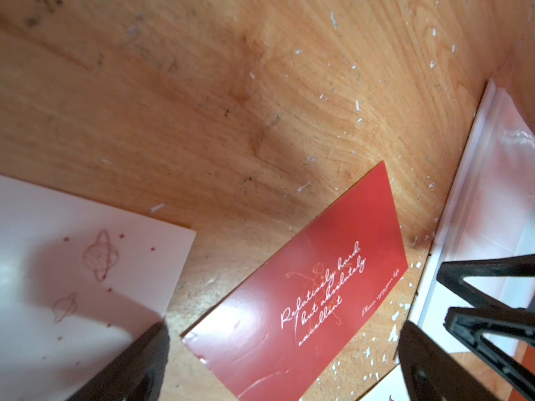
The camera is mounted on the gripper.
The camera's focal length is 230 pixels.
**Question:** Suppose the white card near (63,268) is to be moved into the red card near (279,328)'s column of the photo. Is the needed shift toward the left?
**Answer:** No.

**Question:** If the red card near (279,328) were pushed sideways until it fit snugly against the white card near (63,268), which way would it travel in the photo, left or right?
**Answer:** Left.

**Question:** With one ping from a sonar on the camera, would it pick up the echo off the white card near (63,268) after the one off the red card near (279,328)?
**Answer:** No.

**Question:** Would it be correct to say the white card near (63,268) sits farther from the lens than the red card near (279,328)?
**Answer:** No.

